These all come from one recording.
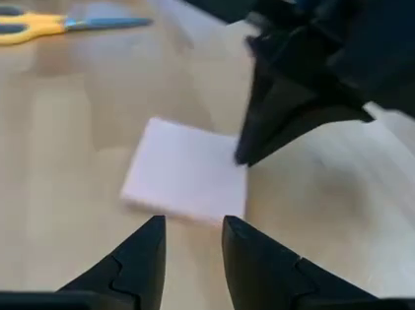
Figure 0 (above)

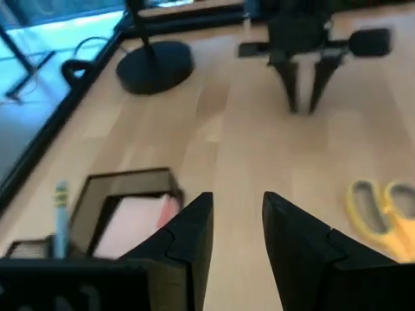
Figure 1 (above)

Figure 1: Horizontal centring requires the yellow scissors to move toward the left.
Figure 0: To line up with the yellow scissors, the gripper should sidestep left.
